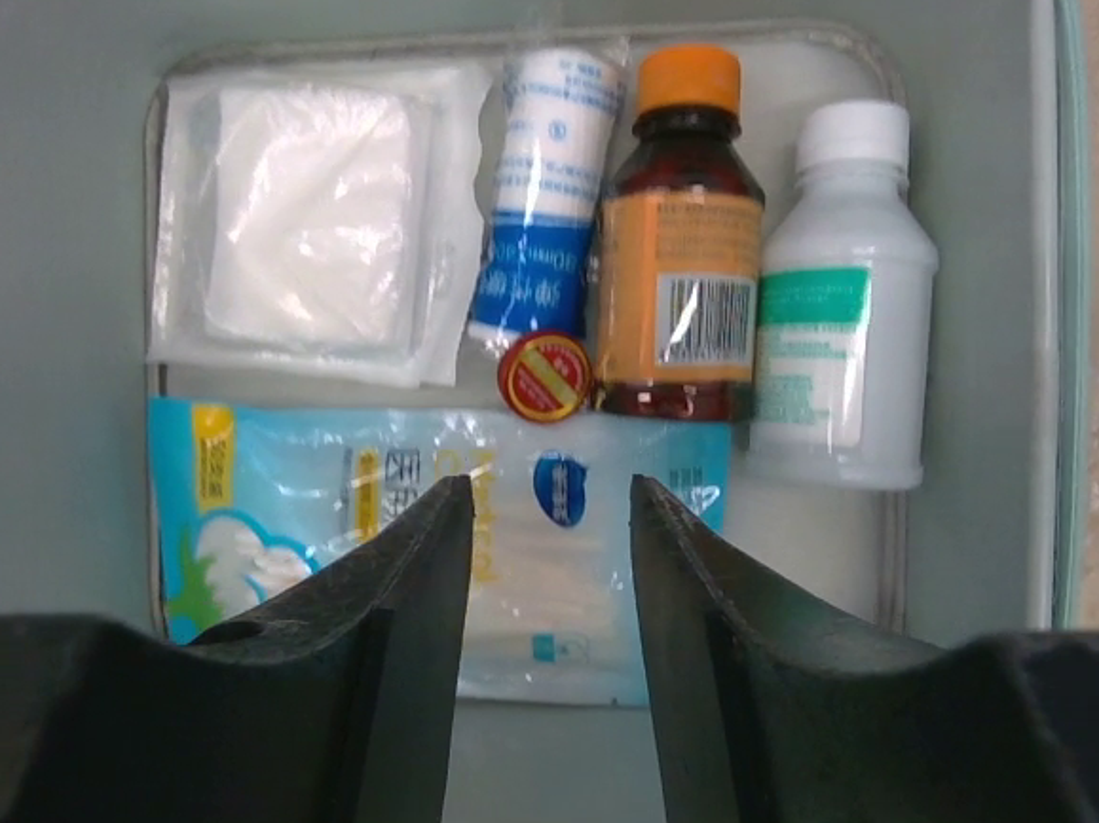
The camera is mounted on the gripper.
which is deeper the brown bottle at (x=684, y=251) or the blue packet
the blue packet
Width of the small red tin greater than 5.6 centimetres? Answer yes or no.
no
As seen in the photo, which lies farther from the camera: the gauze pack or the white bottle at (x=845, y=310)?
the gauze pack
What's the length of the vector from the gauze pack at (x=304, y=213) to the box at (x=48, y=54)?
7.1 centimetres
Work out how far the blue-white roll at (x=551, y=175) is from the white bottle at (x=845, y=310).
8.5 centimetres
